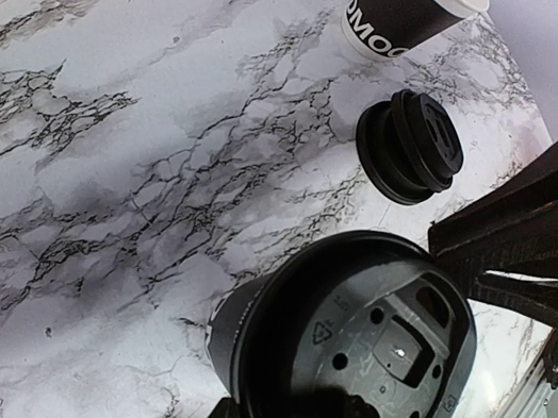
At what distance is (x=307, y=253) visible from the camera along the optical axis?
10.5 cm

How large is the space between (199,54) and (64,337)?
19.6 centimetres

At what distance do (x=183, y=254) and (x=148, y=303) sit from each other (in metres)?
0.03

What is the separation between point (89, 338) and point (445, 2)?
0.31 metres

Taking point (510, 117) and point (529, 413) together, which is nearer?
point (529, 413)

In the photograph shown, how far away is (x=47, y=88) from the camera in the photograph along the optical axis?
18.2cm

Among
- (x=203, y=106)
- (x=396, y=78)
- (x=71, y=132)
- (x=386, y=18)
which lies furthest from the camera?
(x=396, y=78)

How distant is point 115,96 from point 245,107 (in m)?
0.09

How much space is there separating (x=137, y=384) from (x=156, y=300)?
0.05 meters

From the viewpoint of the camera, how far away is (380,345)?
9.6cm

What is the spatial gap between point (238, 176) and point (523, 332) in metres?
0.35

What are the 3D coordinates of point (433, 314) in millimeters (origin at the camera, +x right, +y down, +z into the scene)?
(49, 33, 104)

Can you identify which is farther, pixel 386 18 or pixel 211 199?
pixel 386 18

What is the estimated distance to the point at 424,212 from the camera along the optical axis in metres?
0.28

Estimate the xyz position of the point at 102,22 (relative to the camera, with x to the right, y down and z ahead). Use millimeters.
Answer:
(-120, -128, 204)

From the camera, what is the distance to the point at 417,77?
0.32 metres

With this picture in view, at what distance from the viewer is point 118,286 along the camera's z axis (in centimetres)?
17.9

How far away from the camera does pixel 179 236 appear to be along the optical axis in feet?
0.65

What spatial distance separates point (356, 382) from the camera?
90mm

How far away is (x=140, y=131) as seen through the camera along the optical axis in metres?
0.20

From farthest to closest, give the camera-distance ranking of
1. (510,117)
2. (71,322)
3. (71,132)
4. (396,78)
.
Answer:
(510,117), (396,78), (71,132), (71,322)

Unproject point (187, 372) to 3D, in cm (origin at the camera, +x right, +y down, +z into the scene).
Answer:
(-5.2, 9.1, 18.3)
